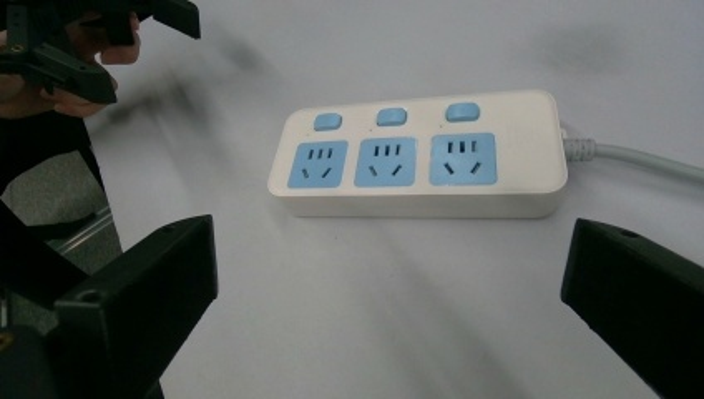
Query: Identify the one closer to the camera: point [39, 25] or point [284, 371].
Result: point [284, 371]
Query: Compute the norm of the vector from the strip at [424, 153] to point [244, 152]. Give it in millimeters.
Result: 152
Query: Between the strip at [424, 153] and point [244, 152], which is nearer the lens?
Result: strip at [424, 153]
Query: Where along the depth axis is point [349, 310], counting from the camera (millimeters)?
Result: 201
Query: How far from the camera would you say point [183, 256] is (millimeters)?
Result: 78
